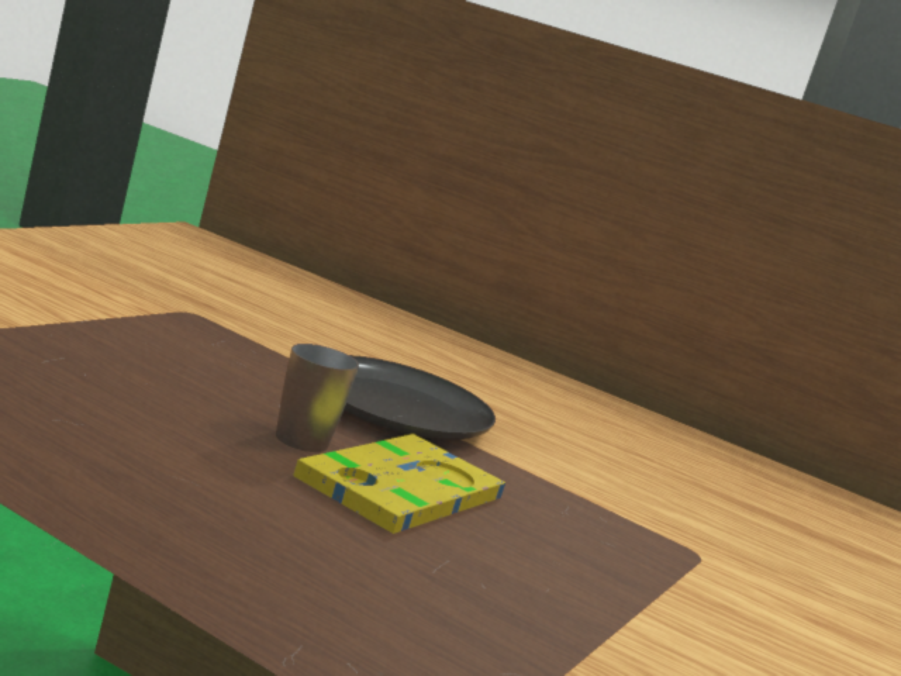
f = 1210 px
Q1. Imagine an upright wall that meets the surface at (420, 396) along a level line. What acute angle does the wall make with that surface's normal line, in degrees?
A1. 2

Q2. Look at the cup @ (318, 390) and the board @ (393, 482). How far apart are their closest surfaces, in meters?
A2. 0.02

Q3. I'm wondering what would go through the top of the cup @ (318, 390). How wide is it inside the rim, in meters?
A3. 0.05

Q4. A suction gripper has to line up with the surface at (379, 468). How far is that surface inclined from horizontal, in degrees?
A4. 1

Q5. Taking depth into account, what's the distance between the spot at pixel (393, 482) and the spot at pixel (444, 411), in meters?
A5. 0.21

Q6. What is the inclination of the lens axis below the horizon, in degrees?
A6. 14

